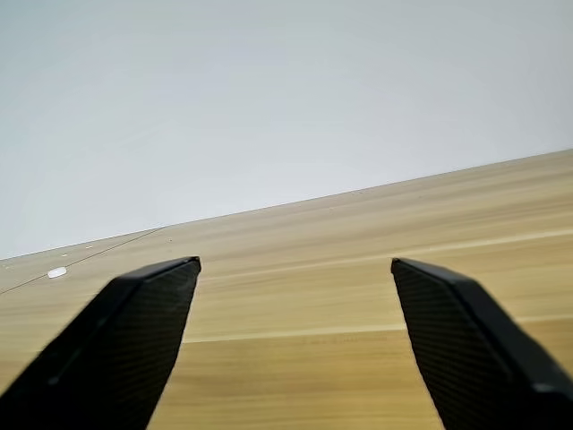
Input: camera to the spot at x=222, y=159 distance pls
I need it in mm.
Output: 589 mm
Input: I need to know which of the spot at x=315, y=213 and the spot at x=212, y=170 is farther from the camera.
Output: The spot at x=212, y=170
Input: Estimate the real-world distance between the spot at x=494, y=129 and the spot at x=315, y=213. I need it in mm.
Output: 377 mm
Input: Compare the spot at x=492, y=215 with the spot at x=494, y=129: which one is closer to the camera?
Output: The spot at x=492, y=215
